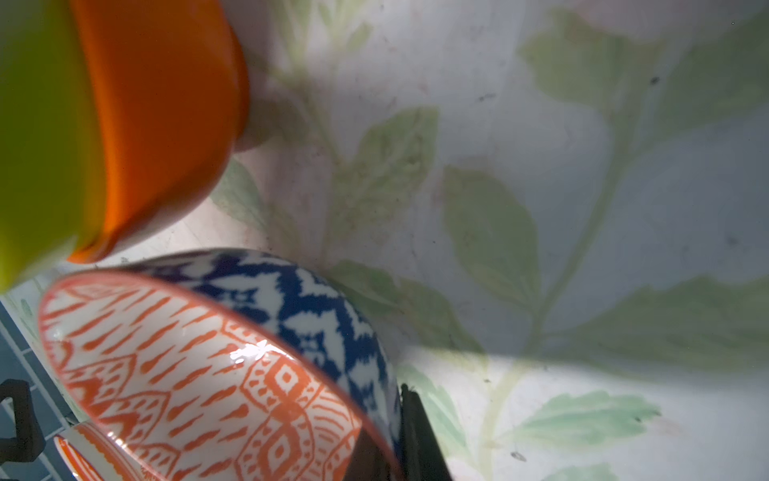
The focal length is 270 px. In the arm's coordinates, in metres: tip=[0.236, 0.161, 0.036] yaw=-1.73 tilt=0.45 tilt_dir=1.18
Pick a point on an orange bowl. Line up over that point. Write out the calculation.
Orange bowl: pixel (166, 104)
Spot straight below the gripper: (416, 351)
Gap right in the image ≈ -0.048 m
Gap up in the image ≈ 0.087 m
Image right, in the arm's axes = (cos(yaw), sin(yaw)) = (cos(-1.73), sin(-1.73)) = (-0.159, -0.987)
Image up, in the arm's axes = (-sin(yaw), cos(yaw)) = (0.987, -0.159)
Move = gap right × image right + gap up × image up = -0.048 × (-0.159, -0.987) + 0.087 × (0.987, -0.159) = (0.094, 0.034) m
Goal = tip + move = (0.236, 0.161) + (0.094, 0.034) = (0.330, 0.195) m
Length of the move = √(0.094² + 0.034²) = 0.100 m
Lined up already (within 0.02 m)? 0.100 ≥ 0.02, so no
